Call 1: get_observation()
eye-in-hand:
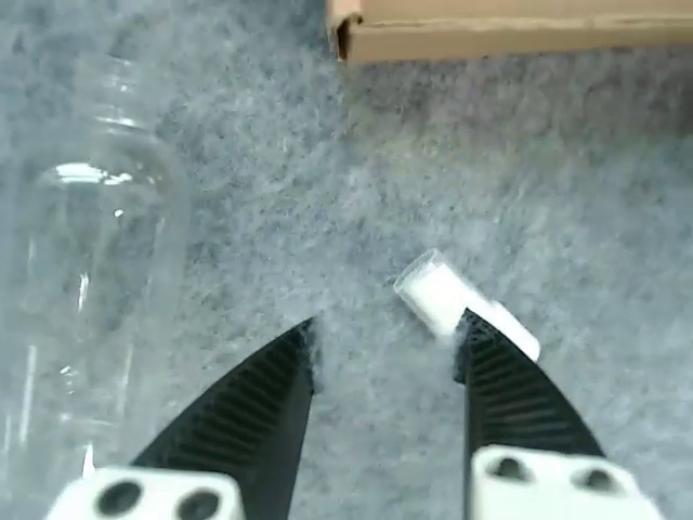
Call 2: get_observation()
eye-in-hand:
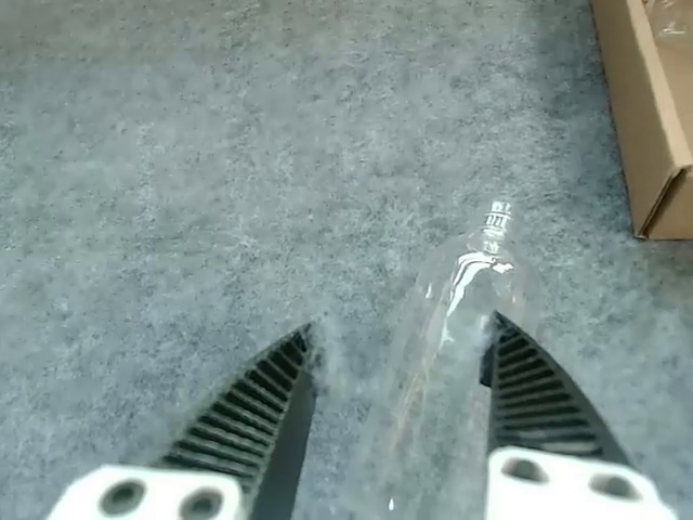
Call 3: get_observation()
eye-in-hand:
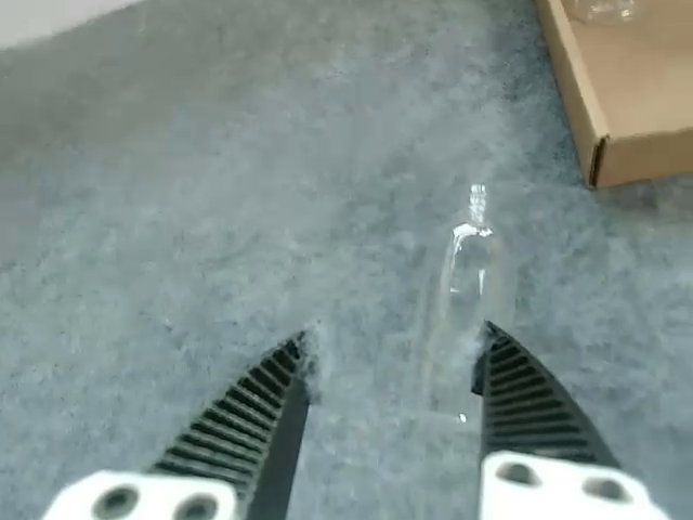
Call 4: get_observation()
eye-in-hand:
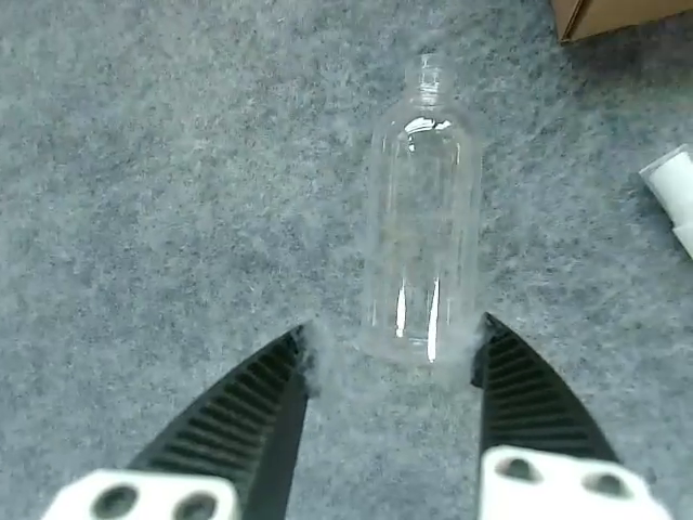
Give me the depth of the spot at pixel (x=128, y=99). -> The depth is 231 mm.
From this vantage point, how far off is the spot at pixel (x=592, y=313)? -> 189 mm.
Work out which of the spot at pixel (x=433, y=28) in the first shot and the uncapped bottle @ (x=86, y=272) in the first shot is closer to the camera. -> Should be the spot at pixel (x=433, y=28) in the first shot.
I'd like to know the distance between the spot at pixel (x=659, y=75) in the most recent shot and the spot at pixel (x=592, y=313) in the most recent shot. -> Around 93 mm.
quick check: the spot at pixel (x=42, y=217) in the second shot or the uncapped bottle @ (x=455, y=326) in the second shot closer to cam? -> The uncapped bottle @ (x=455, y=326) in the second shot is closest.
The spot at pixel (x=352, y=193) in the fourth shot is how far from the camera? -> The spot at pixel (x=352, y=193) in the fourth shot sits about 208 mm away.
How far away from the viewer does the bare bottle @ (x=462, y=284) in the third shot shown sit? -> 231 mm from the camera.
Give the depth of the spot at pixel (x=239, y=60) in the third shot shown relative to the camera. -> Maybe 333 mm.
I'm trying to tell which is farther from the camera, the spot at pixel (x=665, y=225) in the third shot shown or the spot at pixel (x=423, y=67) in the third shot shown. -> The spot at pixel (x=423, y=67) in the third shot shown is further away.
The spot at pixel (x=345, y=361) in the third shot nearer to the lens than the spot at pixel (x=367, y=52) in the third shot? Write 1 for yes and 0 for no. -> 1
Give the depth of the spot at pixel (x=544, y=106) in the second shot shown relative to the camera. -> It's roughly 223 mm from the lens.
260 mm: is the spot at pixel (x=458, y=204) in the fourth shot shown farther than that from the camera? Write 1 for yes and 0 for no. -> 0
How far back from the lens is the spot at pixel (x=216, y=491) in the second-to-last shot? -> Estimated at 75 mm.
